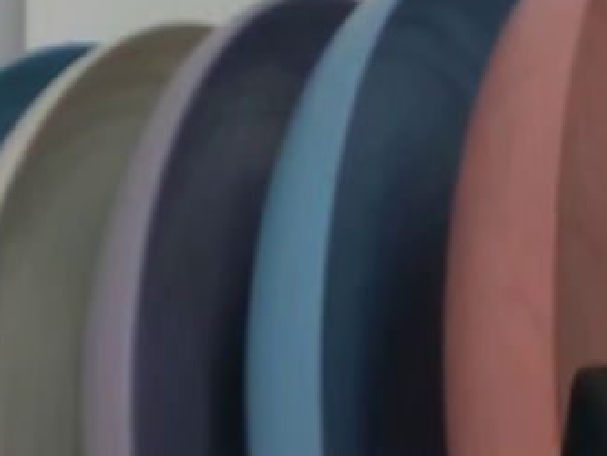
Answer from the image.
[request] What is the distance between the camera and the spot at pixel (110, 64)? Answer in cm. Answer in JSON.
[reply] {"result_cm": 26.1}
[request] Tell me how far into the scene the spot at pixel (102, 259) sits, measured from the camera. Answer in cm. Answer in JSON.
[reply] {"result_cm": 20.8}
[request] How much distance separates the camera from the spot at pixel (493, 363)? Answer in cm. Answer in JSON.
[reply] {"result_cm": 17.9}
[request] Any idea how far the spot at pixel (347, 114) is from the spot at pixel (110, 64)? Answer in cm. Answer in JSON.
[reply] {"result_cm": 8.5}
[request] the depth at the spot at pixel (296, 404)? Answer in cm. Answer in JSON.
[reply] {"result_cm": 17.9}
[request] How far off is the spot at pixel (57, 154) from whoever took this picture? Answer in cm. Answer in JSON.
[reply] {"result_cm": 24.3}
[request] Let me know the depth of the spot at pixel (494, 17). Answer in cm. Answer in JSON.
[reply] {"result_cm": 27.9}
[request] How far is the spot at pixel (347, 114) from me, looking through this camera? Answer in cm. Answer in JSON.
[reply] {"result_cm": 19.8}
